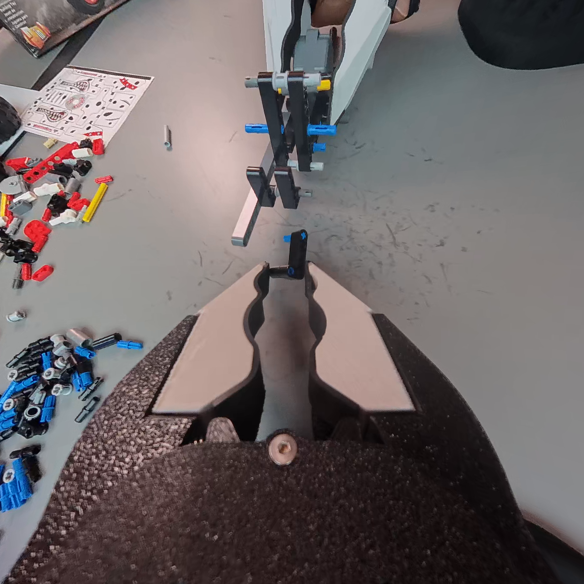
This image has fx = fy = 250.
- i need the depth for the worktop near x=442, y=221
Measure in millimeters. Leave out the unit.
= 170
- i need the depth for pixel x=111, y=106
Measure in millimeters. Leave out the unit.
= 265
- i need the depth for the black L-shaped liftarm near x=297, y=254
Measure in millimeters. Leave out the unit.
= 147
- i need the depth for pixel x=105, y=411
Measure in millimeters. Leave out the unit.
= 68
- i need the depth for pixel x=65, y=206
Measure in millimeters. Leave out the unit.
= 222
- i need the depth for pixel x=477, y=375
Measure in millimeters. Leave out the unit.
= 138
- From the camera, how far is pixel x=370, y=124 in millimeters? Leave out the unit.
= 207
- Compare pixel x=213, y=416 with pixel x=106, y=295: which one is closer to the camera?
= pixel x=213, y=416
